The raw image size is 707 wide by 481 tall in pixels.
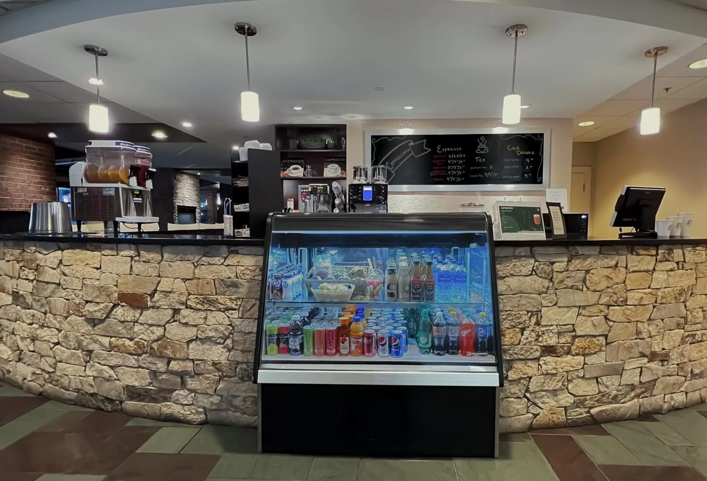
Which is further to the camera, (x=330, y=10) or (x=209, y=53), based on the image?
(x=209, y=53)

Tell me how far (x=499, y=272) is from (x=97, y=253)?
247 cm

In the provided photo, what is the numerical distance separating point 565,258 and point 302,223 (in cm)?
151

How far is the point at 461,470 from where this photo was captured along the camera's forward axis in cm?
178

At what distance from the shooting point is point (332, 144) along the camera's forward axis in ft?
15.7

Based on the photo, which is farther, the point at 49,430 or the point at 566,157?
the point at 566,157

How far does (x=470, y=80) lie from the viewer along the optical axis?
3211 millimetres

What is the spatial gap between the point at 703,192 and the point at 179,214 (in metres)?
9.91

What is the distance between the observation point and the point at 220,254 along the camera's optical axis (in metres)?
2.12

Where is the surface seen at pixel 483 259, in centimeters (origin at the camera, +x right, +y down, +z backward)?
(71, 10, -194)

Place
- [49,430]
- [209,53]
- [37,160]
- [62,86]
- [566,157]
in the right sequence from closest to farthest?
[49,430] → [209,53] → [62,86] → [566,157] → [37,160]

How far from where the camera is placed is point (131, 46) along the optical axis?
254 cm

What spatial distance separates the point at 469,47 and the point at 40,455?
11.9 ft

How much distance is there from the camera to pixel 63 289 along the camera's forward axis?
2367 mm

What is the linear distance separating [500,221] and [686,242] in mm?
1193

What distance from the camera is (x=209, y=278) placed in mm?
2129

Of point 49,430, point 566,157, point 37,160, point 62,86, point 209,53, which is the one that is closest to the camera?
point 49,430

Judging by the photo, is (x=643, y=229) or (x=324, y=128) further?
(x=324, y=128)

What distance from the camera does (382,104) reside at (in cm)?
397

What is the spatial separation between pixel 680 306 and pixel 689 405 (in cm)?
68

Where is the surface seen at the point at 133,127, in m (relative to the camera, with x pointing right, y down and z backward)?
(-3.23, -1.66, -5.25)

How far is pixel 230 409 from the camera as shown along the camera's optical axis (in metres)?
2.17

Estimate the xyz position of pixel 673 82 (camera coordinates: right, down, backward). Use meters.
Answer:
(3.28, -1.61, -3.66)
